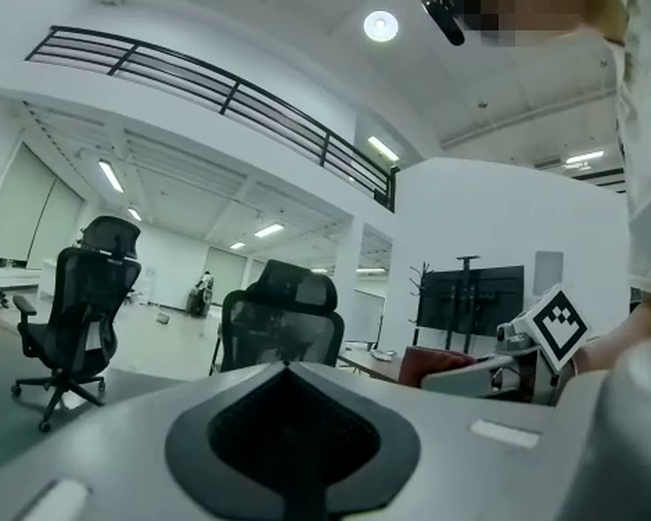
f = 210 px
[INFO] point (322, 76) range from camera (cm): 304.5
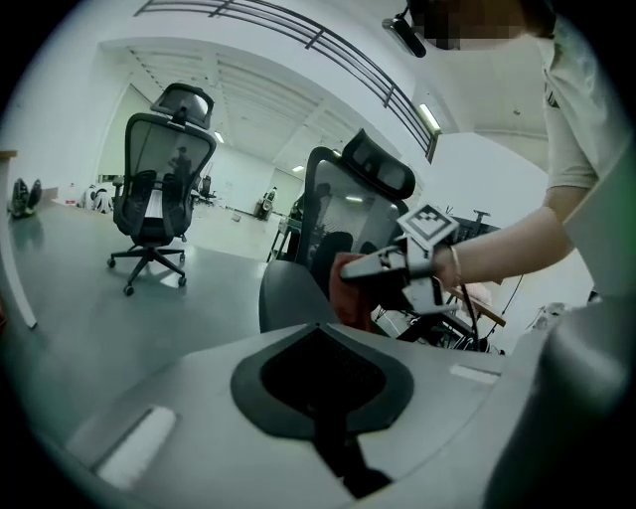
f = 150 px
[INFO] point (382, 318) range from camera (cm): 158.8
